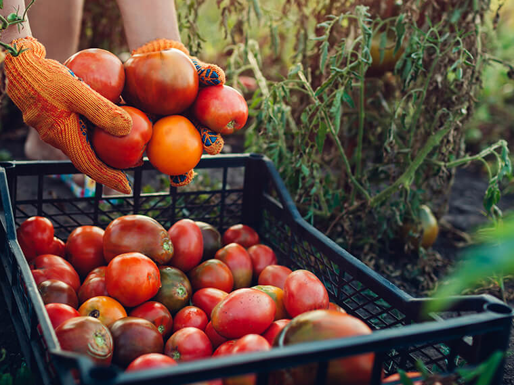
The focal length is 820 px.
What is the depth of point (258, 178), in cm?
112.7
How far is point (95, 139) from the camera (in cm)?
90.4
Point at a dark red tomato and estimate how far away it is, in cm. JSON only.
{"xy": [160, 82], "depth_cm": 90.3}
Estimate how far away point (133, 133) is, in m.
0.89
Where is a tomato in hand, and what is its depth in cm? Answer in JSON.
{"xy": [125, 143], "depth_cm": 88.5}
